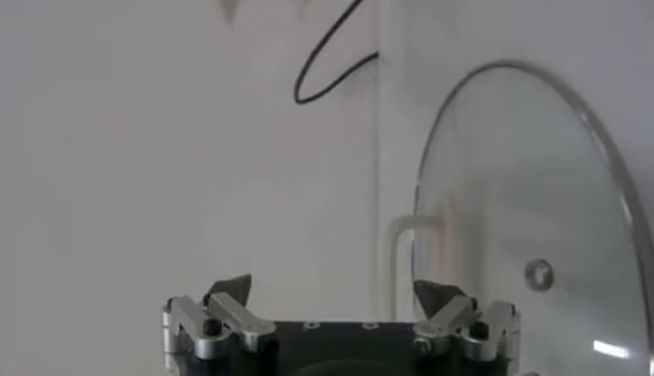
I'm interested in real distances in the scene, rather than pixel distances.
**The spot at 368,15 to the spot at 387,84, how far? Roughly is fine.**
14 centimetres

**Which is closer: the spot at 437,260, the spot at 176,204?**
the spot at 437,260

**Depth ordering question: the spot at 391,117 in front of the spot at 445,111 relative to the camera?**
nope

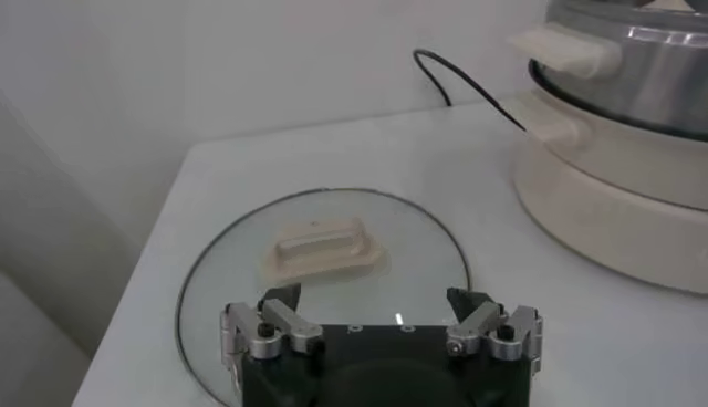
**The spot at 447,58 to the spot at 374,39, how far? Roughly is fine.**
13 centimetres

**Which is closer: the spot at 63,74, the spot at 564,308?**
the spot at 564,308

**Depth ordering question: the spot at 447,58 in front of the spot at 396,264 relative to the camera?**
nope

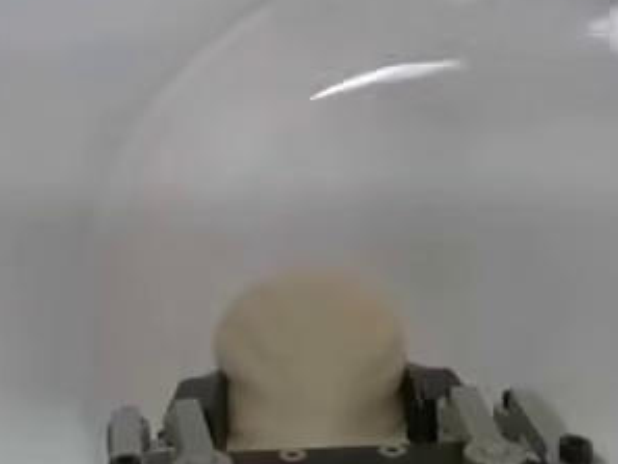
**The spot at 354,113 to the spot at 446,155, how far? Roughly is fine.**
5 centimetres

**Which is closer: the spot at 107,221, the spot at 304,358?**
the spot at 304,358

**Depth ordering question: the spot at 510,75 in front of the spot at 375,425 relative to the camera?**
nope

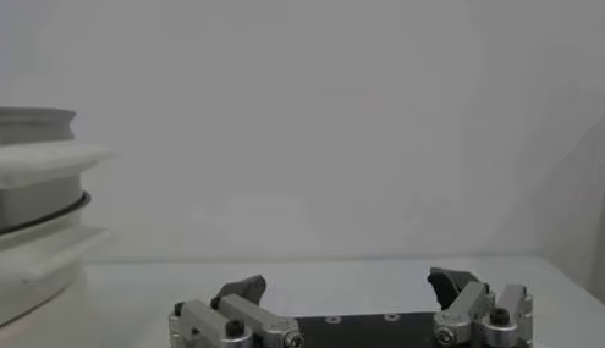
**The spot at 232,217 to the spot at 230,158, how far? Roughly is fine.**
9 centimetres

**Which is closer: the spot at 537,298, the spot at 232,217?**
the spot at 537,298

